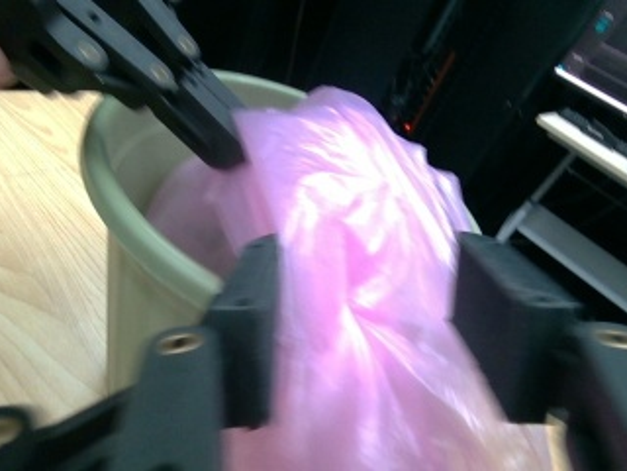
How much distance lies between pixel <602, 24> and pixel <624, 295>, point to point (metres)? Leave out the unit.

1.04

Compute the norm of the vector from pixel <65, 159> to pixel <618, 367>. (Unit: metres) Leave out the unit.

0.51

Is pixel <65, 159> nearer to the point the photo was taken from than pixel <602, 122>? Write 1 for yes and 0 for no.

1

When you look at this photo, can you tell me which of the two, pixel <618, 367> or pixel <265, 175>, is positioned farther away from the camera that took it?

pixel <265, 175>

